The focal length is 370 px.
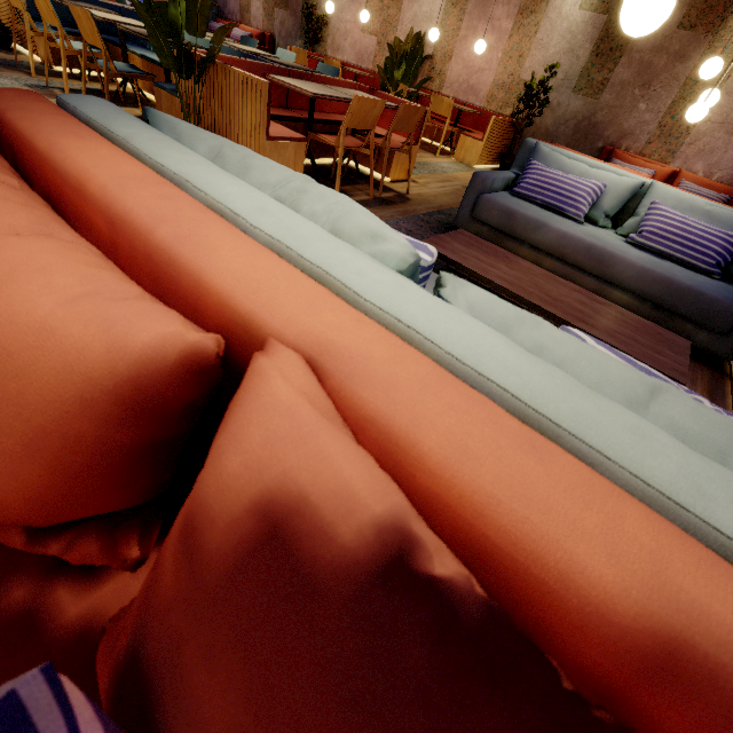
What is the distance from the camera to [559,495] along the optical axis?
0.36m

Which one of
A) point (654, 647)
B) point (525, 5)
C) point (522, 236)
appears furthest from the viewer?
point (525, 5)

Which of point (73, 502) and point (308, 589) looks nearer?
point (308, 589)

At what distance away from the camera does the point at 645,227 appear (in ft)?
9.53

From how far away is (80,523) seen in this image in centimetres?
54

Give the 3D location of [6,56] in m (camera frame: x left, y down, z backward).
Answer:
(4.74, -4.07, -4.82)

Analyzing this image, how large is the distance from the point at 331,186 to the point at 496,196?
1.70m

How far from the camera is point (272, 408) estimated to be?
13.6 inches

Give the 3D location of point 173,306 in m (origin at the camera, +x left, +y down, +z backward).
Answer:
(0.32, -0.10, -0.60)

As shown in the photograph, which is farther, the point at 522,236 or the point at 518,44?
the point at 518,44

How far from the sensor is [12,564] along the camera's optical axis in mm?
551

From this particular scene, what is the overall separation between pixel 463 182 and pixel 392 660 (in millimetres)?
6215

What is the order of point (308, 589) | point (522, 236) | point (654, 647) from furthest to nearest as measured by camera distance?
point (522, 236)
point (654, 647)
point (308, 589)

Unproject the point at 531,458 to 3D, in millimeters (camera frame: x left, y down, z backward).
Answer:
(-174, 97, -386)

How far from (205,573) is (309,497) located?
11 centimetres

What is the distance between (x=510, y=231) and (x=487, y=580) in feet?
10.6

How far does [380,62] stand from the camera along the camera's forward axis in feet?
27.1

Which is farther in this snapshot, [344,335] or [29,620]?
[29,620]

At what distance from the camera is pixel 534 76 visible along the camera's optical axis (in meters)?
6.64

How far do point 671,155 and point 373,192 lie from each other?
17.8 feet

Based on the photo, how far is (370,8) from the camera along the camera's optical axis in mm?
7973

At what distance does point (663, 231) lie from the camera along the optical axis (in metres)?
2.83

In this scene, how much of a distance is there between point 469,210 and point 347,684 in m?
3.59
